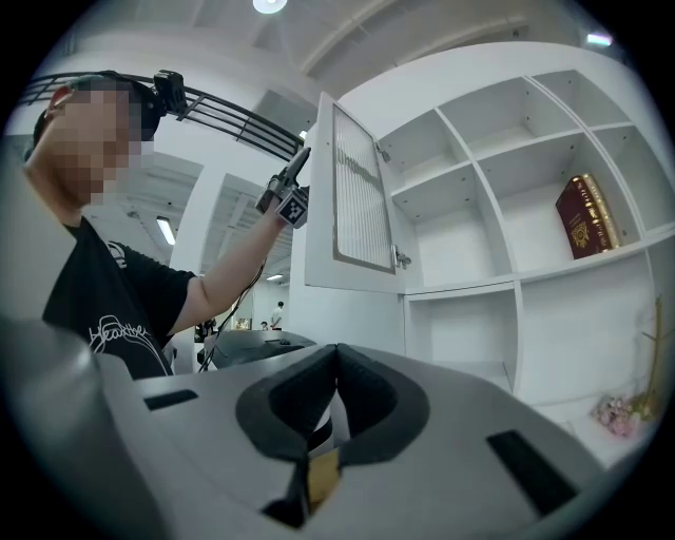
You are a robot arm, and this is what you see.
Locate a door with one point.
(360, 200)
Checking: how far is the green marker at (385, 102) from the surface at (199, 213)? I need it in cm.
not in view
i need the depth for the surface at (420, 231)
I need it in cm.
62.6
